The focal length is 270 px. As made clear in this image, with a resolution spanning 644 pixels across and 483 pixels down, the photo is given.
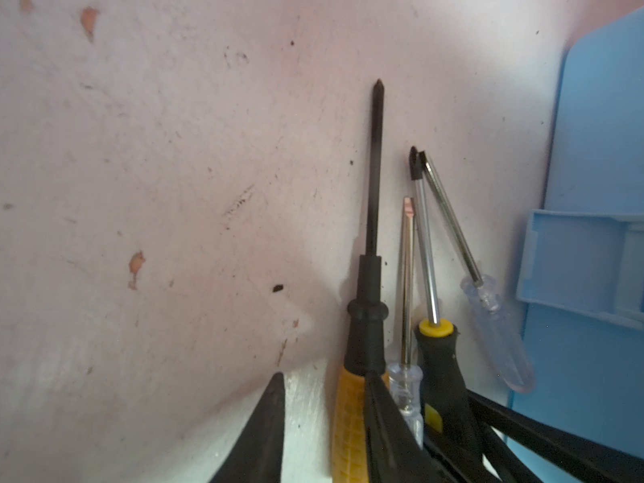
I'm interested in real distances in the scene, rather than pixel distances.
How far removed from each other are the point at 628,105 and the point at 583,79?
29 mm

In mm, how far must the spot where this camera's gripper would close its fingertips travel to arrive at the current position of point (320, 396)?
22

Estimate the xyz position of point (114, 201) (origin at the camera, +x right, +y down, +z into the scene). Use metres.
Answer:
(-0.060, -0.011, 0.078)

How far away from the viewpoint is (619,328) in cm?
12.5

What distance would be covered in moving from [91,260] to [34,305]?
0.055ft

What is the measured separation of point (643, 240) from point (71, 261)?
0.215 meters

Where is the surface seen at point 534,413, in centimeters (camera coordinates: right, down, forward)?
(12.2, 9.3, 15.6)

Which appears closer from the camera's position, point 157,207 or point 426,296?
point 157,207

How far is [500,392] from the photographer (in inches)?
6.55

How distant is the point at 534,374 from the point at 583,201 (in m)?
0.095

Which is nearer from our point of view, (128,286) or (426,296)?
(128,286)

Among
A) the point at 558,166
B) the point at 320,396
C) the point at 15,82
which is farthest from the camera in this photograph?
the point at 558,166

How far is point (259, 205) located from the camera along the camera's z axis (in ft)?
0.312

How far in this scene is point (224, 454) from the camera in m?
0.099

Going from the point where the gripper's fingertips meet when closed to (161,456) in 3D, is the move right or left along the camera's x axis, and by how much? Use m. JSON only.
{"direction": "left", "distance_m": 0.053}

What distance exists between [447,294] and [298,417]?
8.9 centimetres

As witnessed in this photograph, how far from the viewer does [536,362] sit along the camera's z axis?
0.158 meters

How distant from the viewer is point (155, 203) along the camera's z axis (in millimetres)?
82

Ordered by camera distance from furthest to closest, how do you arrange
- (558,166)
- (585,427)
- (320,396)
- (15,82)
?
(558,166), (585,427), (320,396), (15,82)

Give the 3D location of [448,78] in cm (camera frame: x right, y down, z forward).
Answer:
(5.9, -7.1, 12.5)

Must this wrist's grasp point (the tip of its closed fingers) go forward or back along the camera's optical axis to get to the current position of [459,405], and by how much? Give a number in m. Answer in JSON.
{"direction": "forward", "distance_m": 0.025}

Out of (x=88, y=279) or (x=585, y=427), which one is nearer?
(x=88, y=279)

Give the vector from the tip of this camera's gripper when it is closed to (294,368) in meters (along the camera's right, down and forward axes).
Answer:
(-0.010, -0.003, 0.012)

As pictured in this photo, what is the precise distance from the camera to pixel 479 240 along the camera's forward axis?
0.145 metres

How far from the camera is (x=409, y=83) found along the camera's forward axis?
0.383 feet

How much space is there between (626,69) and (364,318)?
175mm

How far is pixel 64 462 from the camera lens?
80 mm
